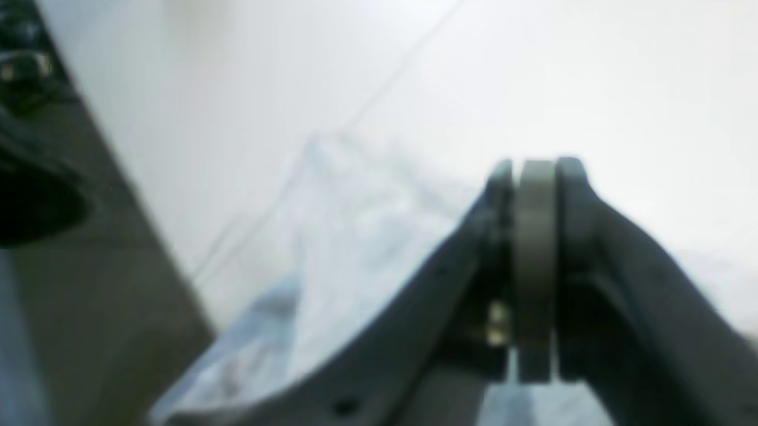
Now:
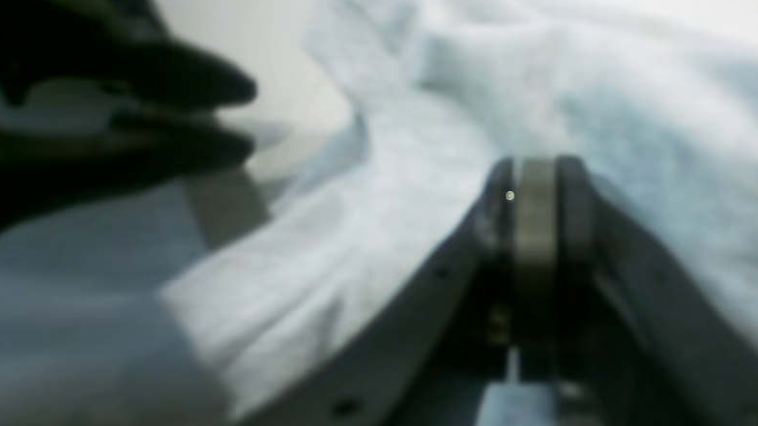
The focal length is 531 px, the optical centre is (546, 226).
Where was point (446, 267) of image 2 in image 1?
on the gripper
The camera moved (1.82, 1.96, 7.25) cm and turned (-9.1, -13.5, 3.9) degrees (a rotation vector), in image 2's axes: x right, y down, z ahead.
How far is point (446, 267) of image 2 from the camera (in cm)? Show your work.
In image 1: it moves with the camera, so can't triangulate
Depth ~ 8.7 cm
